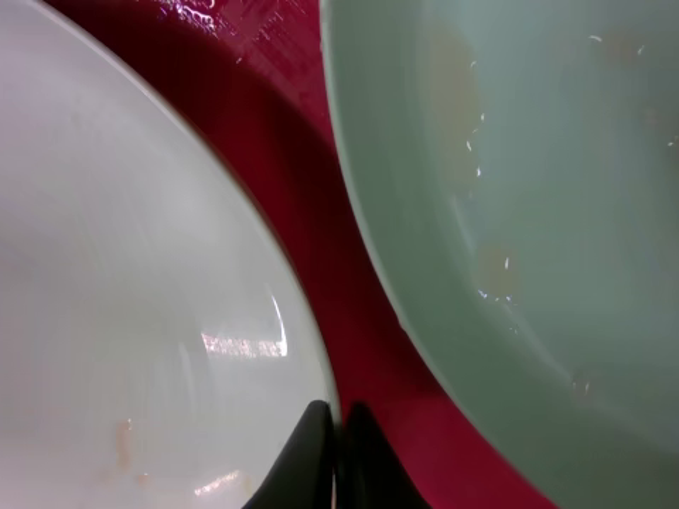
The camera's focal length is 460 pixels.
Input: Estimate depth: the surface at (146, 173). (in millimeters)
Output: Relative to the camera, the surface at (146, 173) sits at a depth of 93 millimeters.
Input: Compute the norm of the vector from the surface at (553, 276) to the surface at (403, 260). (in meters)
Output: distance from the surface at (553, 276) to the surface at (403, 260) is roughly 0.027 meters
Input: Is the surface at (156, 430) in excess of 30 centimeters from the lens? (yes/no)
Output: no
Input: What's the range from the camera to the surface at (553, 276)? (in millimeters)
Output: From the lens, the surface at (553, 276) is about 83 millimeters away.
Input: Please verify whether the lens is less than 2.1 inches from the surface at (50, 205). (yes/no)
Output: no
